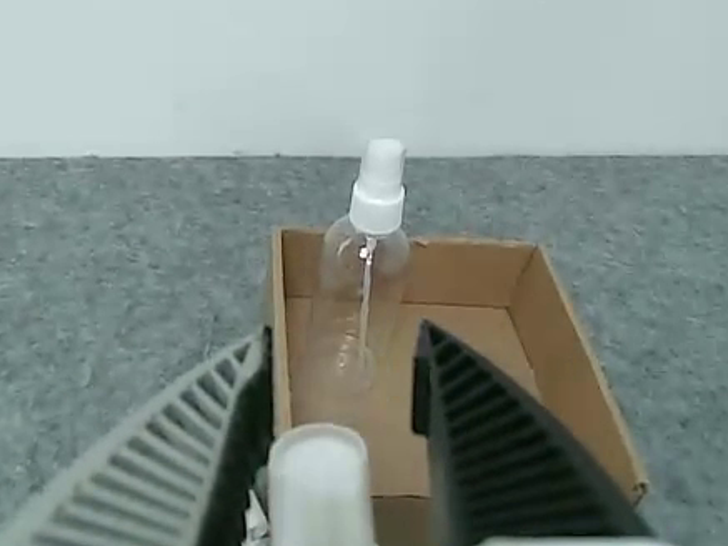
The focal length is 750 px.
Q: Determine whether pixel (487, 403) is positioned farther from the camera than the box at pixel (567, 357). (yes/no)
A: No.
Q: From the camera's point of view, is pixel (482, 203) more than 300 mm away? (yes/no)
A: Yes.
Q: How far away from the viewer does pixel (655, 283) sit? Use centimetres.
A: Maybe 55.7 cm.
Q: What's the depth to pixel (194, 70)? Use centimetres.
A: Roughly 57.0 cm.
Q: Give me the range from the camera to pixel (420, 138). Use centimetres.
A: About 64.7 cm from the camera.
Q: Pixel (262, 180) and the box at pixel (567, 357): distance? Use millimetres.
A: ~270 mm
